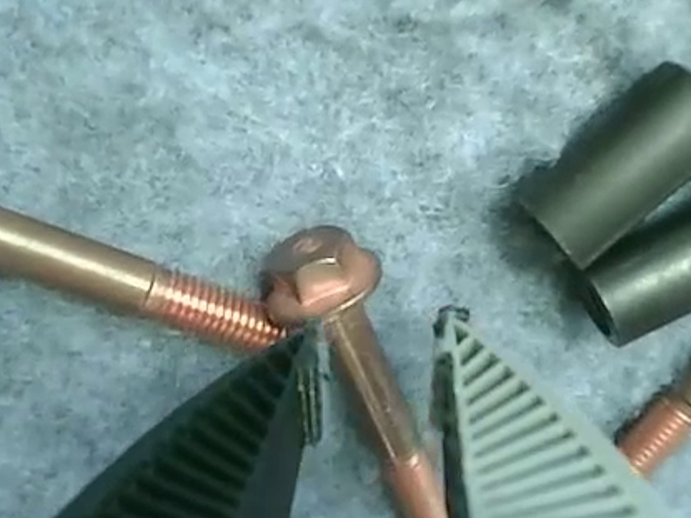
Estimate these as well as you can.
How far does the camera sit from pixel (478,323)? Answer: The depth is 14.4 centimeters.
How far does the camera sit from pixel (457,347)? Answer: Its depth is about 11.5 centimeters.
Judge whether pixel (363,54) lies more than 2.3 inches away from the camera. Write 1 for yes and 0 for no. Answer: 1
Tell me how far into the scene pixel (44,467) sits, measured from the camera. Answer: It's 14.1 centimeters away.
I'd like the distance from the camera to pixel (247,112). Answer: Estimated at 12.4 centimeters.
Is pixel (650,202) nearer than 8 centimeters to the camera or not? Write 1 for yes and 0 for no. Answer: 0
